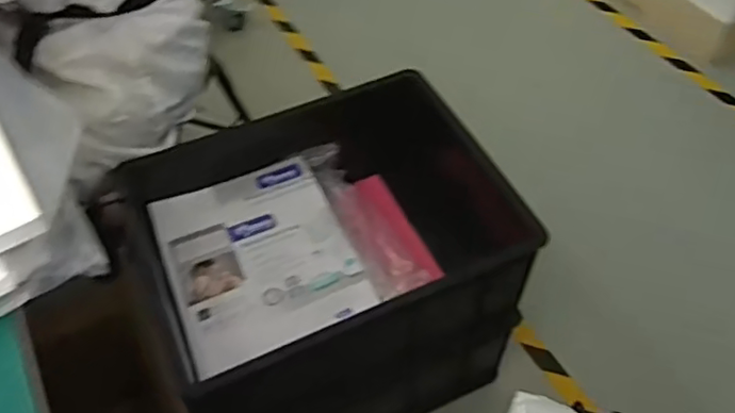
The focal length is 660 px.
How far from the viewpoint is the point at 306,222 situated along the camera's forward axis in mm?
1043

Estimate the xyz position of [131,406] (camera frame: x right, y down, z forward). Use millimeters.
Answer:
(-387, 327, 1087)

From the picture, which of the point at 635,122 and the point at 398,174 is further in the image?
the point at 635,122

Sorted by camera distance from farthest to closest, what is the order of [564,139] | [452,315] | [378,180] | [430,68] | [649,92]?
[430,68] → [564,139] → [649,92] → [378,180] → [452,315]

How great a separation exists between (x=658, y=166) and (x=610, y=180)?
0.687 feet

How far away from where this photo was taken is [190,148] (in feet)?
3.567

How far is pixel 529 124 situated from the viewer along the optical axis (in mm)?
2272

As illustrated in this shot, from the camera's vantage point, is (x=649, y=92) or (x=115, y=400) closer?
(x=115, y=400)

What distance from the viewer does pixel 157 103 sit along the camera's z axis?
39.75 inches

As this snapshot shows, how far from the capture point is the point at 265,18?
6.473 ft

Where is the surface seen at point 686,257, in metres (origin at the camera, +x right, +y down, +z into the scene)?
(0.951, 0.151, 1.976)

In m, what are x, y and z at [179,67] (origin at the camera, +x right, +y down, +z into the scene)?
(-0.291, -0.215, 1.026)

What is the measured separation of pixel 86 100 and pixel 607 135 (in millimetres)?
1591

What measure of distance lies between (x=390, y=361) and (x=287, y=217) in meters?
0.276

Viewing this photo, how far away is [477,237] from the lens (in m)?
1.245

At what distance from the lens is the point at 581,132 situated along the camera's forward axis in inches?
83.61

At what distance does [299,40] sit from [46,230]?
4.991ft

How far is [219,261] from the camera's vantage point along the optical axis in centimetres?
101.5

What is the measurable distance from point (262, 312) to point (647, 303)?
1.535 m

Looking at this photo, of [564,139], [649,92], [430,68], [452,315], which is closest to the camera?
[452,315]

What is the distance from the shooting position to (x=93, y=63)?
0.952 meters

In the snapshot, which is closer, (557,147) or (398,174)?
(398,174)

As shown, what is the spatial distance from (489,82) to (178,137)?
152.1 cm
